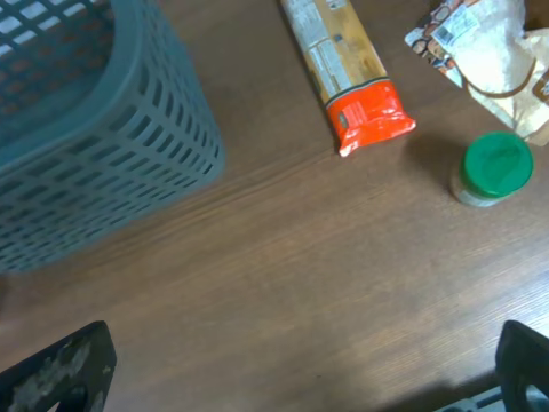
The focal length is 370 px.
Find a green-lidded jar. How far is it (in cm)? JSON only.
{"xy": [493, 172], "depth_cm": 37.0}
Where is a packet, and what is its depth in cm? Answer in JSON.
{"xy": [359, 96], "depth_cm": 46.4}
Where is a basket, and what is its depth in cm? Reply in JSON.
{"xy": [85, 141], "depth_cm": 26.9}
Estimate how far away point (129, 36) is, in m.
0.241
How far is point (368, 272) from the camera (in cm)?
45.6
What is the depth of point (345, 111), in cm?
46.6
